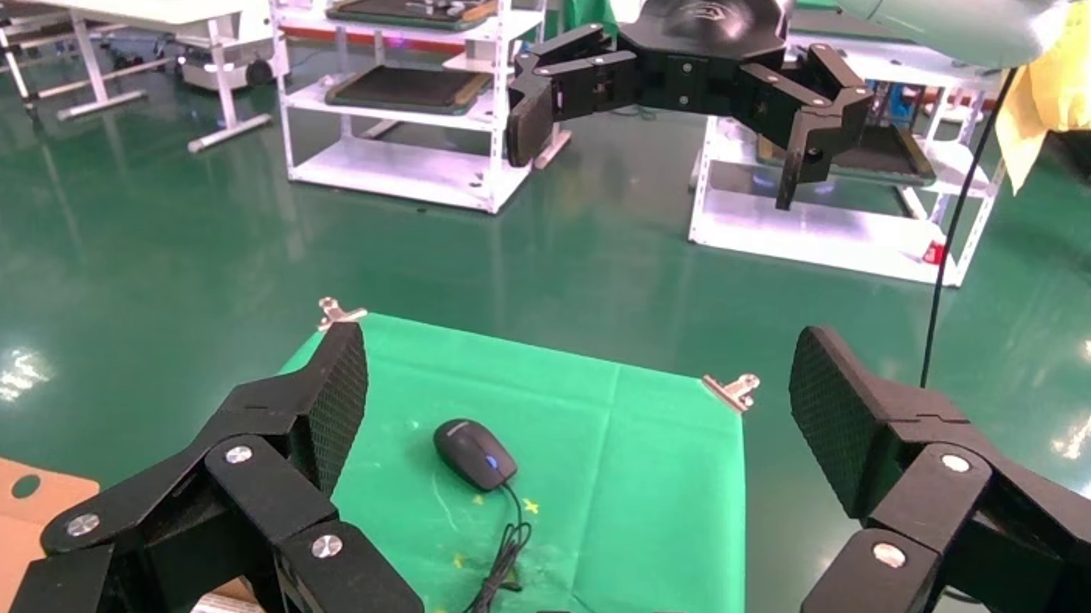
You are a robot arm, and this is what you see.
Q1. From this vantage point, how far off is the black mouse?
(A) 27.2 inches
(B) 12.9 inches
A1. (A) 27.2 inches

Q2. Ignore everything else; how wide is the black mouse?
(A) 2.0 inches
(B) 4.1 inches
A2. (A) 2.0 inches

Q3. Along whichever side is longest, how long is the black mouse?
(A) 14.2 inches
(B) 3.4 inches
(C) 7.0 inches
A3. (B) 3.4 inches

